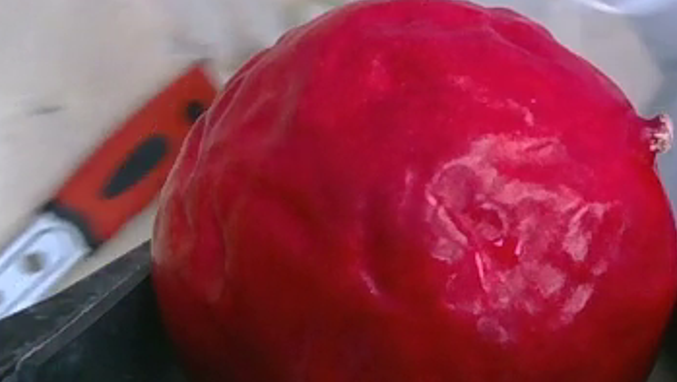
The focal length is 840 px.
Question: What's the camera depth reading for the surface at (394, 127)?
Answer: Around 3.9 inches.

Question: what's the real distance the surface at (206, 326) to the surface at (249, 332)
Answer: Around 0.3 inches.

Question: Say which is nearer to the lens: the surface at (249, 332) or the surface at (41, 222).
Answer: The surface at (249, 332).

